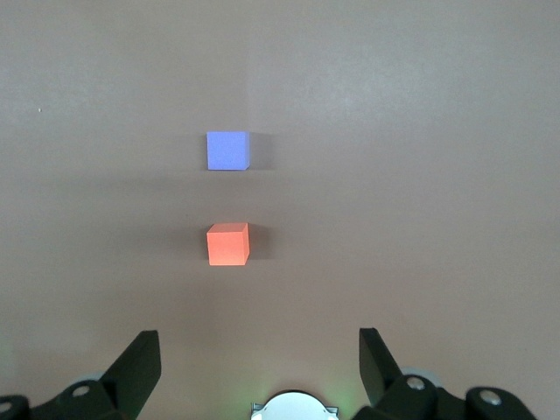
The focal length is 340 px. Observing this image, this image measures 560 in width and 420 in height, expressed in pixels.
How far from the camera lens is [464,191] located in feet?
1.946

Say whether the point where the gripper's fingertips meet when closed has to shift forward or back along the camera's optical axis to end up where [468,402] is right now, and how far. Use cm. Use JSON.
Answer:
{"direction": "back", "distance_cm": 6.6}

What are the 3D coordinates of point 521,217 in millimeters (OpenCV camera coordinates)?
(427, 11, 599)

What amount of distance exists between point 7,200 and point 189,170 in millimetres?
362

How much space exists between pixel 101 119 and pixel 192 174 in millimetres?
184

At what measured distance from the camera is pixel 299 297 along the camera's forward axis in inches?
26.01

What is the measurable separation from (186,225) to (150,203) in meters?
0.077

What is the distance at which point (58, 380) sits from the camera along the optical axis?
738mm

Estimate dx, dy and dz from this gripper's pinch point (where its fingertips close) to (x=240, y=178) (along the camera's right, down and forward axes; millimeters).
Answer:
(-64, -120, 444)

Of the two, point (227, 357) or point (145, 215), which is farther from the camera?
point (227, 357)

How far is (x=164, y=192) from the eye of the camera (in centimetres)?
62.2

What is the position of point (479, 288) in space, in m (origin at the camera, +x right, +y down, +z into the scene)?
(0.375, 0.146, 0.636)

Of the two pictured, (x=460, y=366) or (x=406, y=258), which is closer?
(x=406, y=258)

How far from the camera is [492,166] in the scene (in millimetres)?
581

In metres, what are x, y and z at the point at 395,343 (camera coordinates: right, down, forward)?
(0.228, 0.265, 0.675)

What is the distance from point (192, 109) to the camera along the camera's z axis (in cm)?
58.2

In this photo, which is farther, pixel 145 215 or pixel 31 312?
pixel 31 312

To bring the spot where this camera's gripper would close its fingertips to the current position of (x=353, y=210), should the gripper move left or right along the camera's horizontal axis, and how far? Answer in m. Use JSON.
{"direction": "right", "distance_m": 0.140}

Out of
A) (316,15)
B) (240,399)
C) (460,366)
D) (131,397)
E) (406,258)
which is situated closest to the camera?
(131,397)

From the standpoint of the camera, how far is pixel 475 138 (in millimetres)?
571

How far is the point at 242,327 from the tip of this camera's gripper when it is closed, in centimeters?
55.2

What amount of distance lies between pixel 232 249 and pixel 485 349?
0.540 m

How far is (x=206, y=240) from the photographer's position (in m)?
0.578

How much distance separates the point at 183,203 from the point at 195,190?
0.115ft

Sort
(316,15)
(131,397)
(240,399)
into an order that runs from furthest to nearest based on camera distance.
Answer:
(240,399) → (316,15) → (131,397)

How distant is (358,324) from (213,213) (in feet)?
1.168

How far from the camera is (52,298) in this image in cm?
68.8
